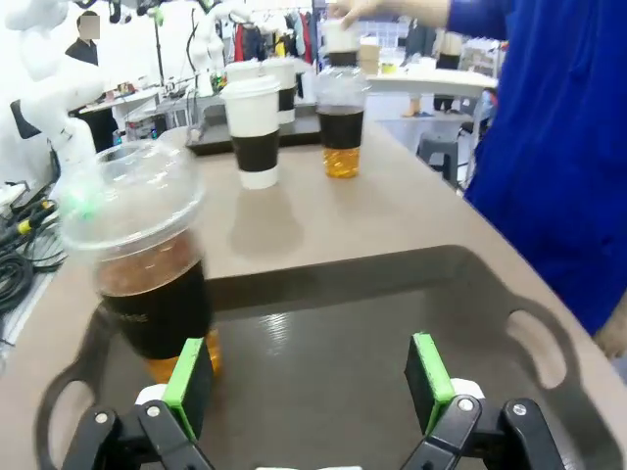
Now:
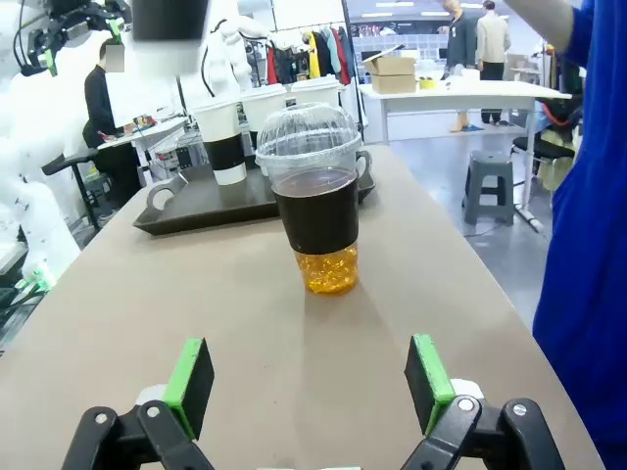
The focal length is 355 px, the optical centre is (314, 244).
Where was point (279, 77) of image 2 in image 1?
[246, 56]
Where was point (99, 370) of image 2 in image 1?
[198, 217]
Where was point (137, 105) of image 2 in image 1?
[120, 72]
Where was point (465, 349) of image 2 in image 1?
[424, 198]
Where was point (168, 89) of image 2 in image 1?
[150, 59]
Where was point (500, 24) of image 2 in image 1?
hidden
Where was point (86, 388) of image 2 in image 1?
[192, 225]
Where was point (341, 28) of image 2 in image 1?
[308, 13]
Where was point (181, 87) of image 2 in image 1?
[161, 58]
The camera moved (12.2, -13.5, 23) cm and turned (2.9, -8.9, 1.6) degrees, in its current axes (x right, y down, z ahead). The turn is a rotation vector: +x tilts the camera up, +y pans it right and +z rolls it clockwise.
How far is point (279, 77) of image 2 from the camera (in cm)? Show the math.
In image 1: (246, 56)
Lens distortion: too large to triangulate
Estimated depth: about 372.7 cm
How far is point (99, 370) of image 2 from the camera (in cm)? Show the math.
In image 1: (198, 217)
Lens distortion: too large to triangulate
Estimated depth: about 29.0 cm
